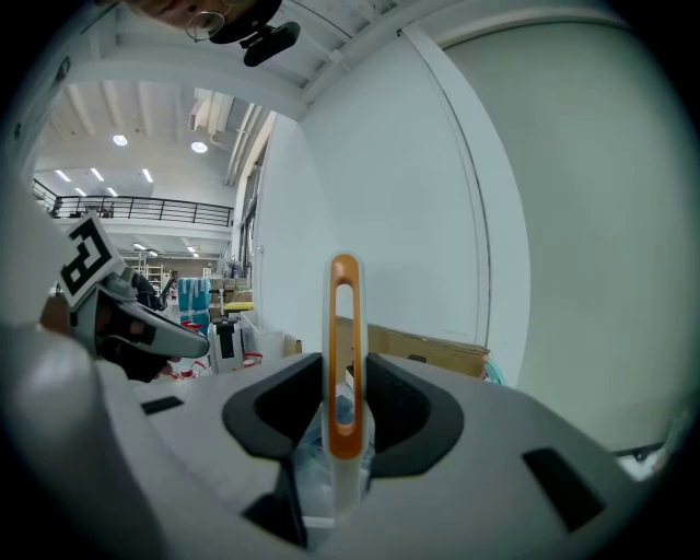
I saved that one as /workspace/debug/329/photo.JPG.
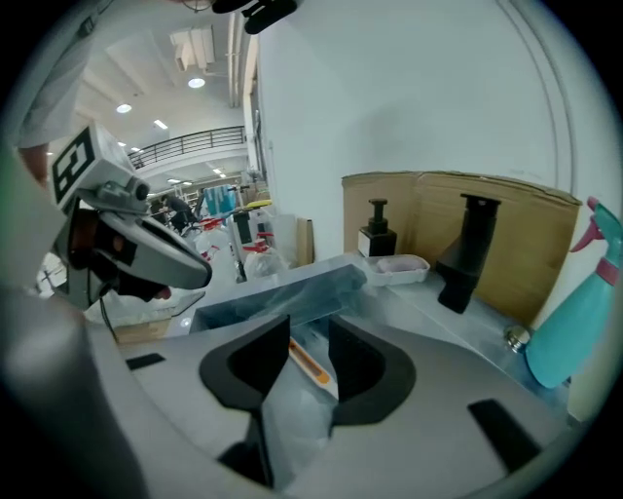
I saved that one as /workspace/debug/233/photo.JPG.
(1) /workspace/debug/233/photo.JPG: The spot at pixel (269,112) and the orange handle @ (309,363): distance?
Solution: About 2.08 m.
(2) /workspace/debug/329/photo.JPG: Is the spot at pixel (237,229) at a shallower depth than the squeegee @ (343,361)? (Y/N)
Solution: N.
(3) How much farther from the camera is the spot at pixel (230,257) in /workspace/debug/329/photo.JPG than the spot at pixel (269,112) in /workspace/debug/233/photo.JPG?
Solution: 3.05 m.
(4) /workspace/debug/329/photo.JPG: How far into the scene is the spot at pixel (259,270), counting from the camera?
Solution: About 1.72 m.
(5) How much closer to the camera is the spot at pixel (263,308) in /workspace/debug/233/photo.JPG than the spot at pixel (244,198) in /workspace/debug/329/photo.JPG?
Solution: 4.26 m.
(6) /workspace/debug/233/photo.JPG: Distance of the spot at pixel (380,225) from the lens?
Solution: About 0.30 m.
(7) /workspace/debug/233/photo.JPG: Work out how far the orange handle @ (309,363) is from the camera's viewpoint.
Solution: About 0.22 m.
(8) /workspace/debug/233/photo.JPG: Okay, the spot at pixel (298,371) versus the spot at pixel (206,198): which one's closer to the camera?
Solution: The spot at pixel (298,371).
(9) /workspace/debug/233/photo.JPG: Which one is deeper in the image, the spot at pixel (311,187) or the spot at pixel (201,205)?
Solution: The spot at pixel (201,205).
